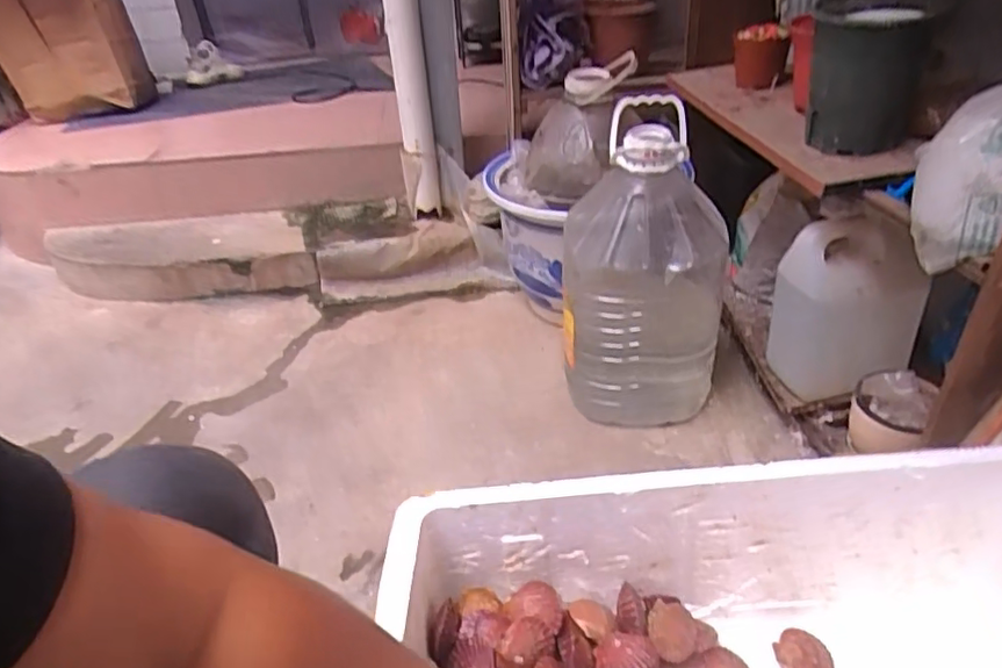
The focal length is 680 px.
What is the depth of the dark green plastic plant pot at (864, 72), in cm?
88.7
